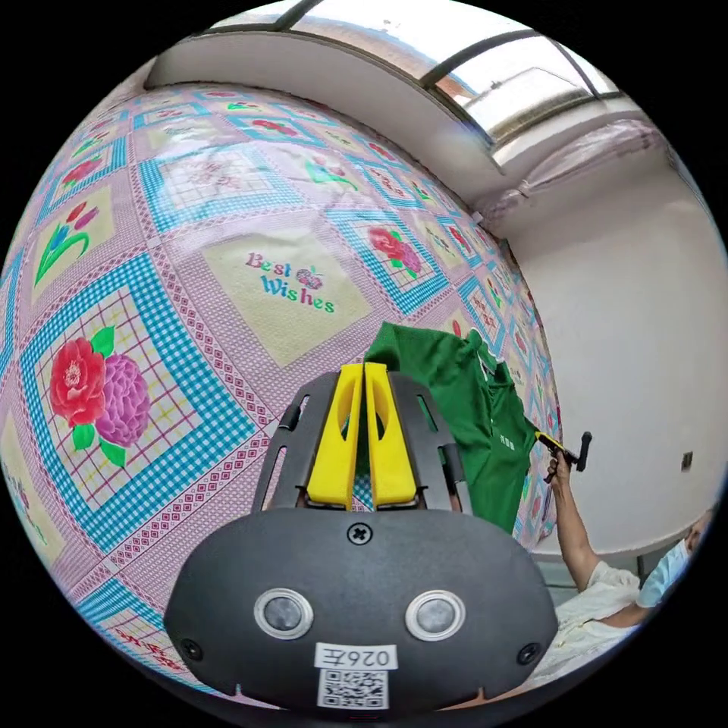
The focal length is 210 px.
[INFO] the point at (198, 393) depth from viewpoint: 0.175 m.
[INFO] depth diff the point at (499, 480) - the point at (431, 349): 0.067 m.
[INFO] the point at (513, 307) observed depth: 1.003 m.
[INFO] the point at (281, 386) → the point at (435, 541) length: 0.221 m.
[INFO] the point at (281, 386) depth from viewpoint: 0.230 m.
